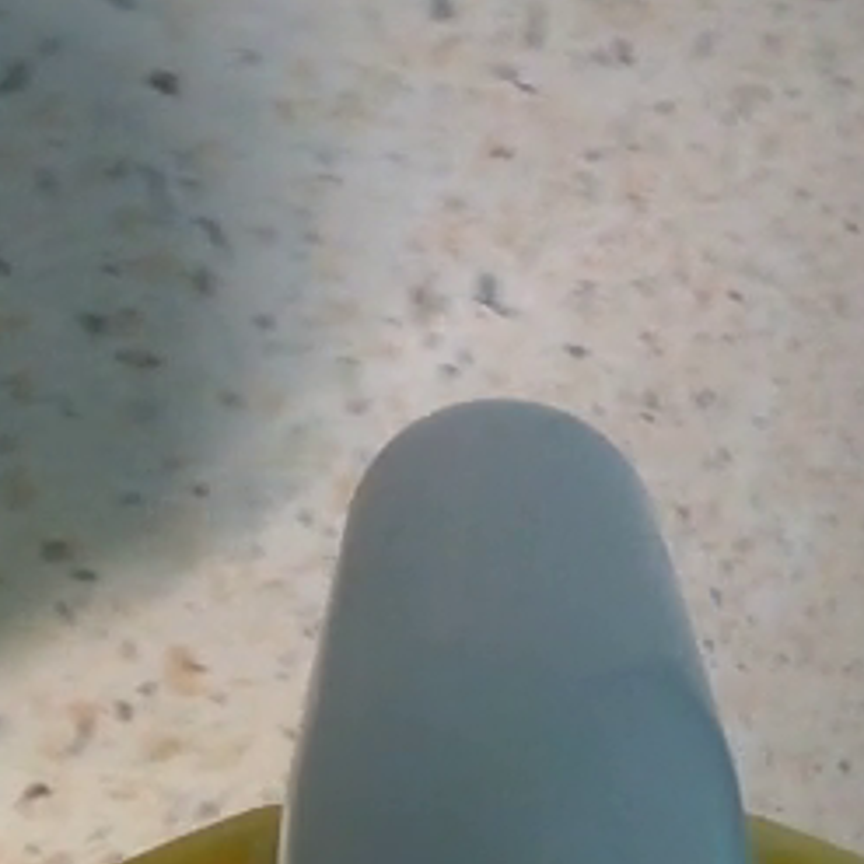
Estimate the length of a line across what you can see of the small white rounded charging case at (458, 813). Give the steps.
True size ≈ 2.4 cm
Opposite edges: (285, 813), (743, 813)
Size in the image = 743 − 285 = 458 px
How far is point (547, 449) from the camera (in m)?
0.087
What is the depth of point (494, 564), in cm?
7.4
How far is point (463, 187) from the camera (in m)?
0.139
